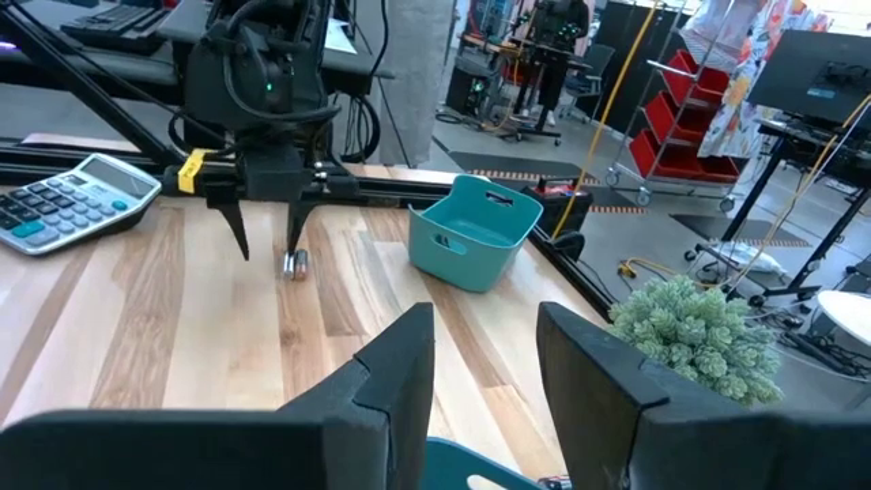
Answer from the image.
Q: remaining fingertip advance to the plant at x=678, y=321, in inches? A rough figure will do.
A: about 9 in
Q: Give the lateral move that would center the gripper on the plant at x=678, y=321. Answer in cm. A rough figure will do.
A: right 19 cm
